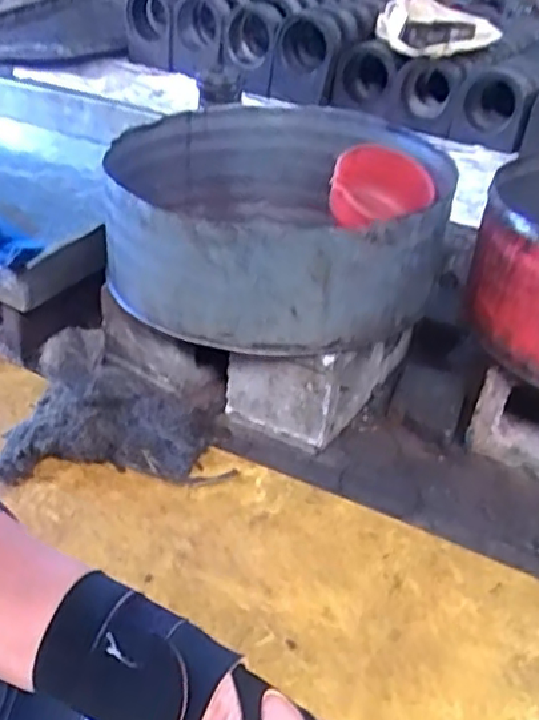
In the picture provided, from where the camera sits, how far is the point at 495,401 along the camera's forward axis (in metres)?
1.171

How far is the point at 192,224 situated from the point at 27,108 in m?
1.351

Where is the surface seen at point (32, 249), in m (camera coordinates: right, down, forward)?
(-0.397, -0.184, 1.255)

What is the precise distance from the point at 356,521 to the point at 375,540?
50 millimetres

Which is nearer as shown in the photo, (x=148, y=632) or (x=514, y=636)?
(x=148, y=632)

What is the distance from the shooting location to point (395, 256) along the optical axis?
3.559 feet

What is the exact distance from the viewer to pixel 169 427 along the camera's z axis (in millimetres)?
1179

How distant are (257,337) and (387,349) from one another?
0.334 meters

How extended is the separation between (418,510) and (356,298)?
1.042 ft

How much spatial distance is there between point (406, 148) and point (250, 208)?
0.327 m

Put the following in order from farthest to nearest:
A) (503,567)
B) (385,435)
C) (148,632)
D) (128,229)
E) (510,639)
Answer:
(385,435) → (128,229) → (503,567) → (510,639) → (148,632)

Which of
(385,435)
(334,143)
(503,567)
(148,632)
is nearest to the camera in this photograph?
(148,632)

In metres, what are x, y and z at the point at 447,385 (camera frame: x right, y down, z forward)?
(0.286, 0.044, 1.258)

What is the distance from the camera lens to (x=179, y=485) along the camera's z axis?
3.732 ft

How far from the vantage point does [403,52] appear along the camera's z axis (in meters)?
2.722

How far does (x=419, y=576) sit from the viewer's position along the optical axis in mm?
995

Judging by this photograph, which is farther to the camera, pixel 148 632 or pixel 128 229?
pixel 128 229

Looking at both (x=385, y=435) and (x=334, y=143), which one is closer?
(x=385, y=435)

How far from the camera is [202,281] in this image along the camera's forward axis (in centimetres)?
108.1

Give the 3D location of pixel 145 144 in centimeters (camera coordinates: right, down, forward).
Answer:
(-22.9, -39.1, 141.0)

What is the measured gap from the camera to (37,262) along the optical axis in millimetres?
1235

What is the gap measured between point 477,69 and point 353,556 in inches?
80.63

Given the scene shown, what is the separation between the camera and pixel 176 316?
1119 millimetres
